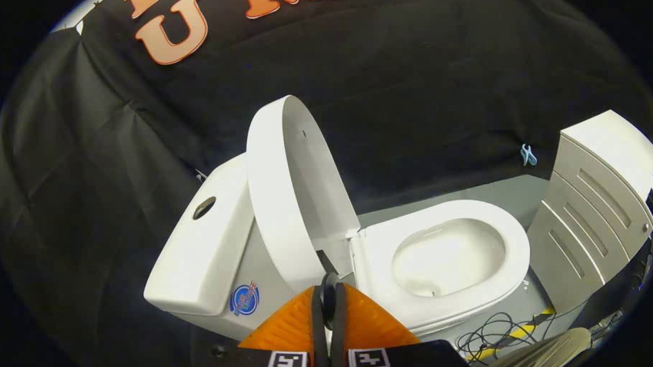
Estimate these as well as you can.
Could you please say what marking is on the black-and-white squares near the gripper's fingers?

Blocky black-and-white marker patterns

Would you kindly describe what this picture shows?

A gripper with orange fingers is held over a white toilet with its lid raised, with a black cloth behind it and a white slotted unit and some cables to the right.

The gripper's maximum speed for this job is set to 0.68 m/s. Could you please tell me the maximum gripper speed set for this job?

0.68 m/s

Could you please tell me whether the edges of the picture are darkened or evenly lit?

Darkened, especially the corners

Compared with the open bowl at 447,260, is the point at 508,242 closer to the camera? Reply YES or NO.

YES

